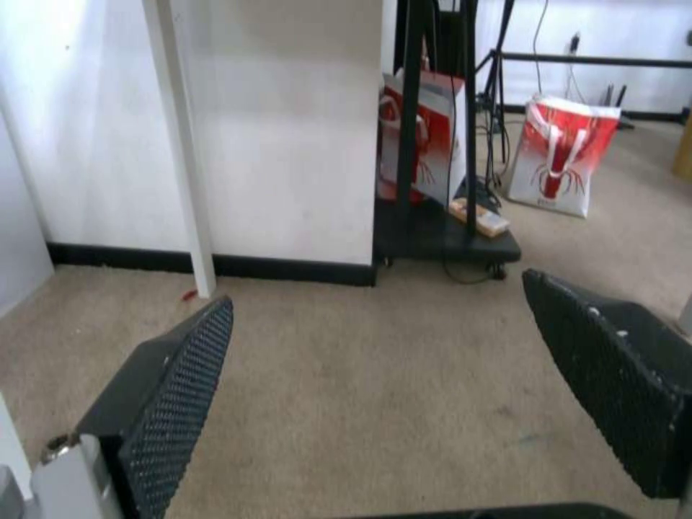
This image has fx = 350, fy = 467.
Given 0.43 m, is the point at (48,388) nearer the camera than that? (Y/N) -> N.
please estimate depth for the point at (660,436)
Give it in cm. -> 6.9 cm.
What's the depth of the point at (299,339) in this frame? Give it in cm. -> 80.0 cm.
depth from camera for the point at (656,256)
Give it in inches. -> 45.7 in.
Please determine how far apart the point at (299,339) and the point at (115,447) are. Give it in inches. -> 29.3 in.
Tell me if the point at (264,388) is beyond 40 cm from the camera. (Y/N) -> Y.
